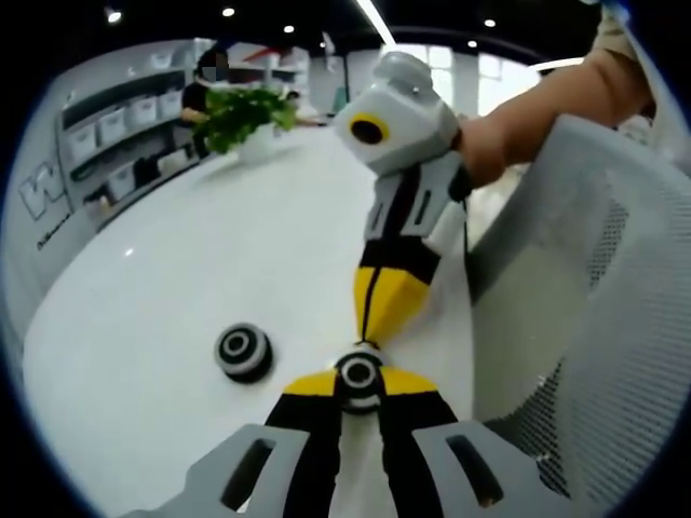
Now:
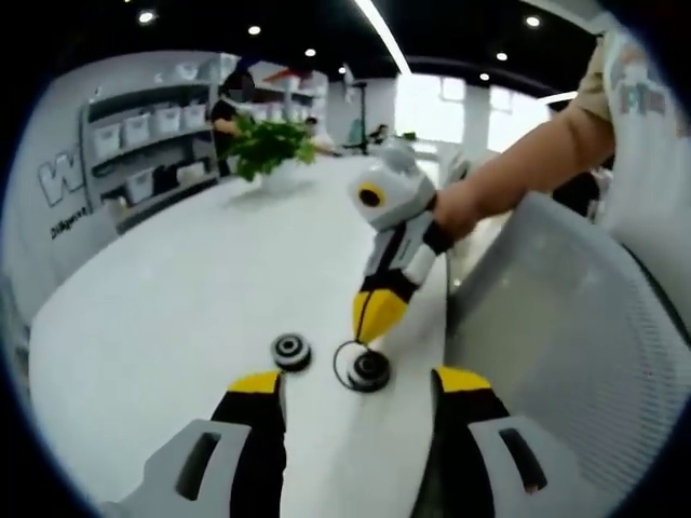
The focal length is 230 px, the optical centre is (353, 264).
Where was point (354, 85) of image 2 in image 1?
[335, 54]
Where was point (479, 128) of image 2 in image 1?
[469, 95]
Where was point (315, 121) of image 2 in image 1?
[298, 95]
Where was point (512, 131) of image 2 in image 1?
[503, 98]
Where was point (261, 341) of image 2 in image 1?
[212, 336]
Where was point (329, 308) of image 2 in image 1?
[303, 283]
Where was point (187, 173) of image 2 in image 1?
[168, 161]
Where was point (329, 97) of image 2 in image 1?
[311, 72]
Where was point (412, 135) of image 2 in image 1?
hidden
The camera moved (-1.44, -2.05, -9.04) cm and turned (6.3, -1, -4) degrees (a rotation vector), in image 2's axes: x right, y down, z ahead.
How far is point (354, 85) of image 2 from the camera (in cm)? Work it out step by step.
In image 1: (335, 54)
Lens distortion: too large to triangulate
Depth by eye ≈ 162.2 cm
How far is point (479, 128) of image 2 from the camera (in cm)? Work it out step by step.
In image 1: (469, 95)
Lens distortion: too large to triangulate
Depth by eye ≈ 369.9 cm
